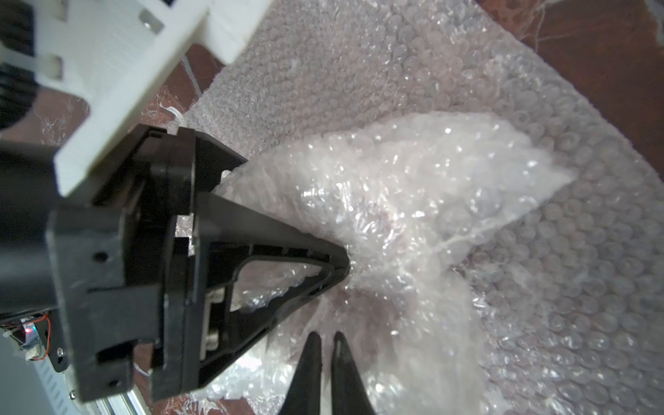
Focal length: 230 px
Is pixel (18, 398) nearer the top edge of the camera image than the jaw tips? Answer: nope
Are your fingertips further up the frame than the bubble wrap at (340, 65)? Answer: nope
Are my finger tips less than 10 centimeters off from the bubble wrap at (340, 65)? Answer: nope
